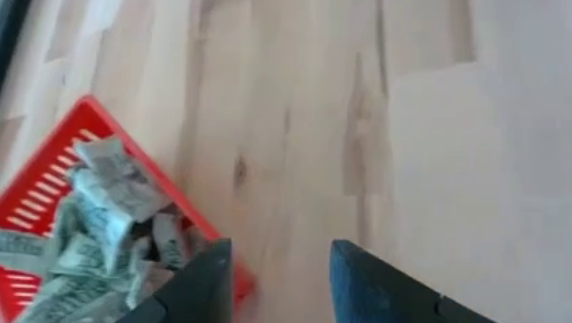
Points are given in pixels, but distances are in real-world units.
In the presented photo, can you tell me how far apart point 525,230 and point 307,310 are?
3.86 inches

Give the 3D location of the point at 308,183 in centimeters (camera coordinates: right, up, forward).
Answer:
(1.1, -1.2, 23.2)

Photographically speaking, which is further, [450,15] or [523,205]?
[450,15]

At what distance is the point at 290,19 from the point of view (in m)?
0.28

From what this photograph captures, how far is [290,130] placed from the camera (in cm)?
25.0

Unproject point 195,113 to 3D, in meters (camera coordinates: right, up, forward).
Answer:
(-0.060, 0.031, 0.285)

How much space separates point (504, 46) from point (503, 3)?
0.084ft

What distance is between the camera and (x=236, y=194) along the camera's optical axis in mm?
247

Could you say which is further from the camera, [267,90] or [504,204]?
[267,90]

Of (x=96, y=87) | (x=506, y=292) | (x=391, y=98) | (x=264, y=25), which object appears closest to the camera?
(x=506, y=292)

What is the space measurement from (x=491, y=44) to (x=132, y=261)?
0.20 meters

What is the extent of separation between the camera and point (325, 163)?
233mm

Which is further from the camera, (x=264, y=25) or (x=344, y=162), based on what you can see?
(x=264, y=25)

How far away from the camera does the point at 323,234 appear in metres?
0.22

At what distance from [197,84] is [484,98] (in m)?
0.17

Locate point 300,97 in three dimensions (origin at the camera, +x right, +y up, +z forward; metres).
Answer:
(0.007, 0.037, 0.257)

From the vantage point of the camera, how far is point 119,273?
0.657ft

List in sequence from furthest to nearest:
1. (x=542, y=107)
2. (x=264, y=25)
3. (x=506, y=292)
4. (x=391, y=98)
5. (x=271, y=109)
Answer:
(x=264, y=25)
(x=271, y=109)
(x=391, y=98)
(x=542, y=107)
(x=506, y=292)

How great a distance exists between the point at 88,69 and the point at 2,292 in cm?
20.3

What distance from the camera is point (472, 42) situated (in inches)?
8.97

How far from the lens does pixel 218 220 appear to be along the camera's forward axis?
24.4 centimetres

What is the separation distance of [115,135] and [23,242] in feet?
0.27

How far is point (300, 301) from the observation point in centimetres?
20.8
